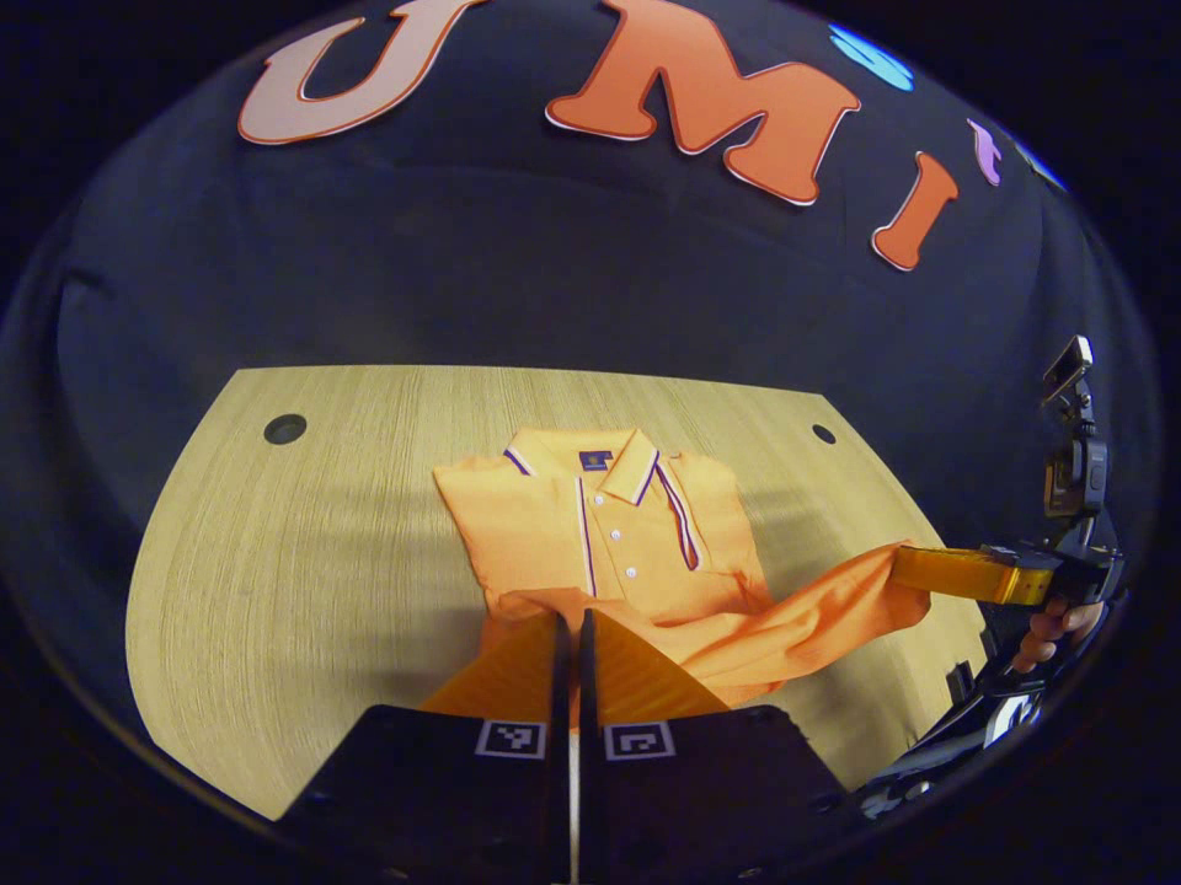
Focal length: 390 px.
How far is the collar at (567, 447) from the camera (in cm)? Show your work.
Physical size ≈ 15.9 cm
Edge pixels: (517, 433), (653, 471)
Size in pixels = √((653 - 517)² + (471 - 433)²) = 141 px
Depth = focal length · physical size / size in pixels = 390 · 15.9 / 141 = 44.0 cm
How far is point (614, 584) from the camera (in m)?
0.316
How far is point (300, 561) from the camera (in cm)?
26.7
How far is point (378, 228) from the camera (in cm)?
32.6
